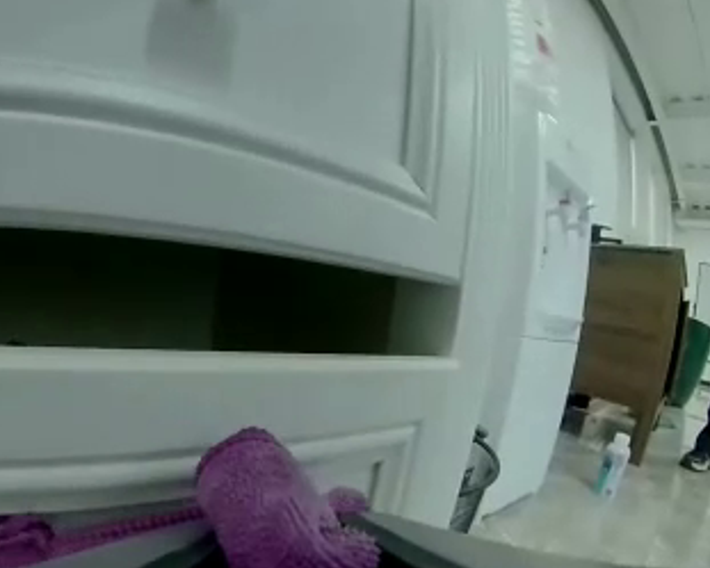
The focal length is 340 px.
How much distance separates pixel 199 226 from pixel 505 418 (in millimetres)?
696

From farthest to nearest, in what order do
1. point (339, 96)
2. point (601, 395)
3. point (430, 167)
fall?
point (601, 395), point (430, 167), point (339, 96)

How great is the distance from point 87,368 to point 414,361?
5.30 inches

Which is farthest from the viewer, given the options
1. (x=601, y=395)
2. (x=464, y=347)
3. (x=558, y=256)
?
(x=601, y=395)

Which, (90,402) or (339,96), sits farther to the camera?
(339,96)

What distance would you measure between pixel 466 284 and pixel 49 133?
197 millimetres

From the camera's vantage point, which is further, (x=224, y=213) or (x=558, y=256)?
(x=558, y=256)

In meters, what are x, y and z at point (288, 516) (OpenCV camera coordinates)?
(-0.013, 0.051, 0.064)

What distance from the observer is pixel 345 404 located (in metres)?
0.137

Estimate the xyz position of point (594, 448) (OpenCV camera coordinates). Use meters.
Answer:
(1.035, 0.633, 1.232)

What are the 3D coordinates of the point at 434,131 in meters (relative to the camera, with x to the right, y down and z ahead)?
(0.042, -0.078, 0.176)

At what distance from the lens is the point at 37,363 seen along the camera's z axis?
6.8 cm

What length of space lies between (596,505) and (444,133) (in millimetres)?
1076

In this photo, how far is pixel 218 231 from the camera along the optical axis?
104mm

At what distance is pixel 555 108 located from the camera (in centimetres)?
85.7

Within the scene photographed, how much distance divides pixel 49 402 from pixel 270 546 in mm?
69

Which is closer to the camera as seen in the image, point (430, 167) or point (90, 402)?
point (90, 402)

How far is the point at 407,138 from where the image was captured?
0.550 feet

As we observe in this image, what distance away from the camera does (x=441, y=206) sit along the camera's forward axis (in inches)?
7.09

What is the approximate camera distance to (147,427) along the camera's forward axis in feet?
0.267

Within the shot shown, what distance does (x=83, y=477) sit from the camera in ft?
0.219

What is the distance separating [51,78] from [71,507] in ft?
0.447

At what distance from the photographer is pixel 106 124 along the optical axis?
81mm
